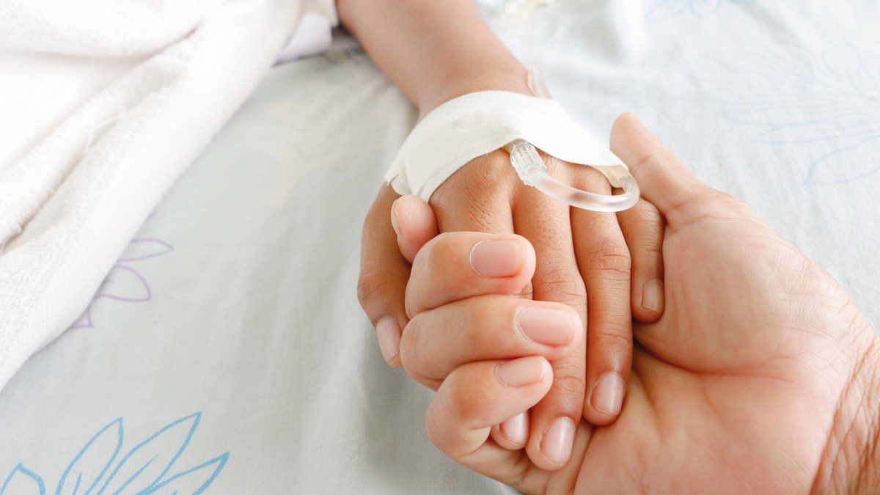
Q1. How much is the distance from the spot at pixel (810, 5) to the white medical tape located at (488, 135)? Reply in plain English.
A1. As the crow flies, the spot at pixel (810, 5) to the white medical tape located at (488, 135) is 20.8 cm.

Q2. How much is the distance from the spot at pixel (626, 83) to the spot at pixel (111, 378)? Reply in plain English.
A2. As the crow flies, the spot at pixel (626, 83) to the spot at pixel (111, 378) is 24.1 cm.

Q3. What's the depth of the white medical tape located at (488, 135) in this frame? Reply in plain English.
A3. The distance between the camera and the white medical tape located at (488, 135) comes out to 27.4 cm.

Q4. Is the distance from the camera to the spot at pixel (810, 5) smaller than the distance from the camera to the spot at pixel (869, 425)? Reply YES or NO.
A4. NO.

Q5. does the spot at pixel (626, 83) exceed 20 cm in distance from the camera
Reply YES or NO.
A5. YES.

